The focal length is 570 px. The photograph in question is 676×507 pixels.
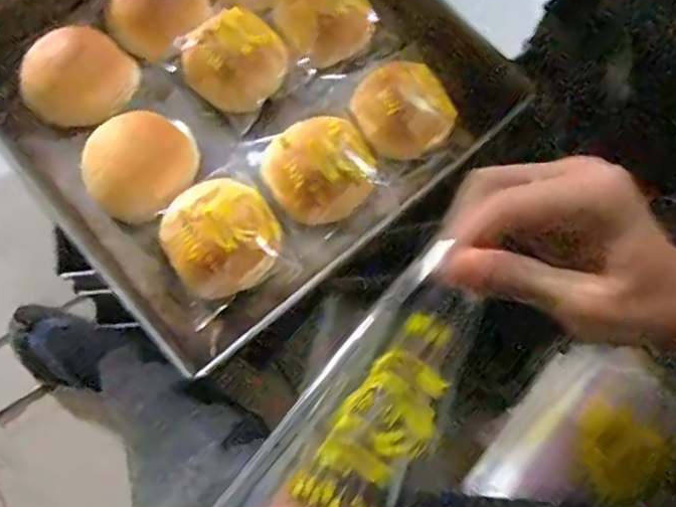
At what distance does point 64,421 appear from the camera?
0.780 metres

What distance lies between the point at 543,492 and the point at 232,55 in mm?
454

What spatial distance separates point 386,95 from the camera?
1.761 feet

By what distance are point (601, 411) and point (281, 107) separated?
15.61 inches

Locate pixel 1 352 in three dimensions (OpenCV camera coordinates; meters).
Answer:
(-0.479, 0.141, 0.809)

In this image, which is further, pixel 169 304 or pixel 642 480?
pixel 169 304

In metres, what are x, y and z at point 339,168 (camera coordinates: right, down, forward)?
(0.001, -0.076, 0.506)

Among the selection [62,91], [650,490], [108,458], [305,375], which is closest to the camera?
[650,490]

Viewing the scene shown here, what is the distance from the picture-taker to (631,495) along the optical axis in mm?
358

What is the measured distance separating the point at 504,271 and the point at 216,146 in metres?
0.383

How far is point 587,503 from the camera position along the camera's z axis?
365 mm

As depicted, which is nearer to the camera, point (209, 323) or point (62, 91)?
point (209, 323)

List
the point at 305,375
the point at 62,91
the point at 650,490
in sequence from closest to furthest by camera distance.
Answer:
the point at 650,490 → the point at 305,375 → the point at 62,91

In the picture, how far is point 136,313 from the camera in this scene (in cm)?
45.1

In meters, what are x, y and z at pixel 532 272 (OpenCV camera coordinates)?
(0.085, 0.008, 0.247)

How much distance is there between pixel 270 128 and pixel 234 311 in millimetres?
189

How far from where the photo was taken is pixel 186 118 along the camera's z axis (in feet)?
1.871

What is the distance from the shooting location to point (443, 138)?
53.2 cm

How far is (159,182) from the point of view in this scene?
0.516 m

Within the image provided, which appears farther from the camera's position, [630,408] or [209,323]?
[209,323]

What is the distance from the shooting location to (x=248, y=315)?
19.69 inches

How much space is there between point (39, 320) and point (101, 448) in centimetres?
19.1

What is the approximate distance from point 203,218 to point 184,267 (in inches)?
1.88
